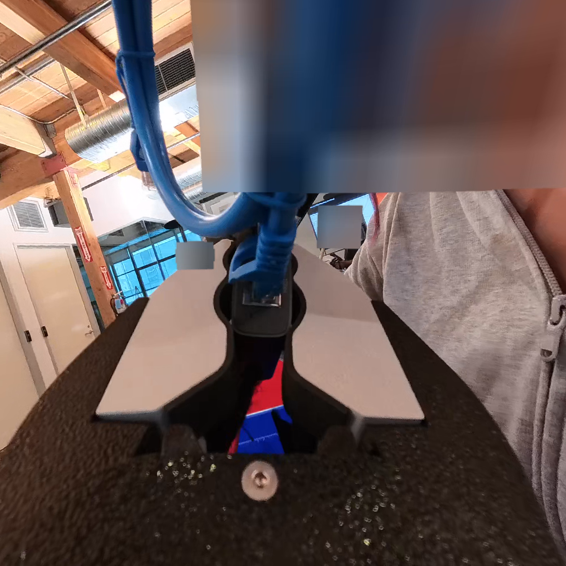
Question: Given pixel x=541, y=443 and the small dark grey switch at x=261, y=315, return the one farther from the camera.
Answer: pixel x=541, y=443

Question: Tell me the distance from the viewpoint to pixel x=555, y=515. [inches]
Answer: 6 in

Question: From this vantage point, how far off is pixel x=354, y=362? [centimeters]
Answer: 8 cm

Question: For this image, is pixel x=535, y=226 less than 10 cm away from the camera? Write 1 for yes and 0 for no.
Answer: 0

